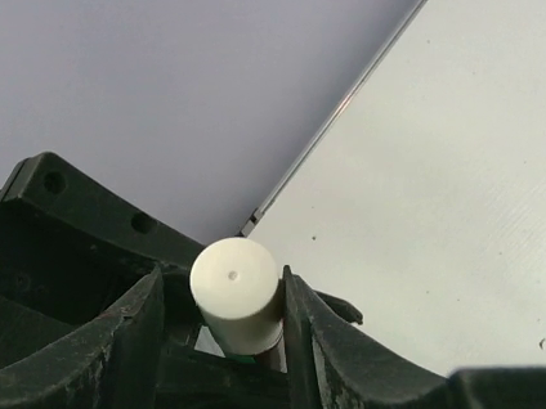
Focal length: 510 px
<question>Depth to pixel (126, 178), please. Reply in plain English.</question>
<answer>24.5 inches or so.</answer>
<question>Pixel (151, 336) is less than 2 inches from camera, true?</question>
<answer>no</answer>
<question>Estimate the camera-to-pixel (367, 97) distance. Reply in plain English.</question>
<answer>Somewhere near 24.4 inches.</answer>
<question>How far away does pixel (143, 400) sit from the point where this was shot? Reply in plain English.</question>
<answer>I'd estimate 4.4 inches.</answer>
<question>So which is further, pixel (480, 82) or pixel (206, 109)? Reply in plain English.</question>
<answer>I think pixel (206, 109).</answer>
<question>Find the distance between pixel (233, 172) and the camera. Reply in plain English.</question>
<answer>About 26.9 inches from the camera.</answer>
